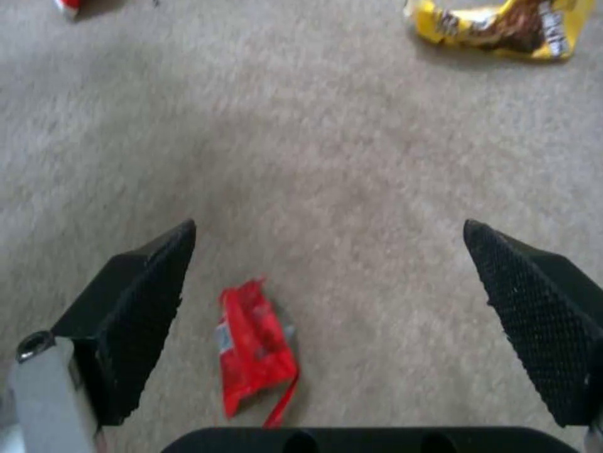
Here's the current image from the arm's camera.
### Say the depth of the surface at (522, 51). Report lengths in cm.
The surface at (522, 51) lies at roughly 32.9 cm from the camera.

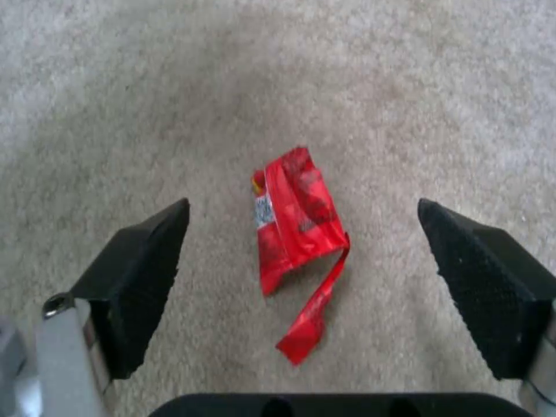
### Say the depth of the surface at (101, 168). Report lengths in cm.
The surface at (101, 168) lies at roughly 18.6 cm from the camera.

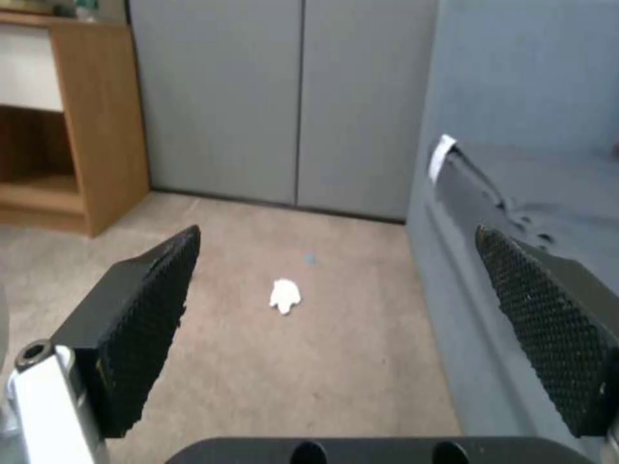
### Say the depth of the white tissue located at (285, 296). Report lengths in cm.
The white tissue located at (285, 296) lies at roughly 76.9 cm from the camera.

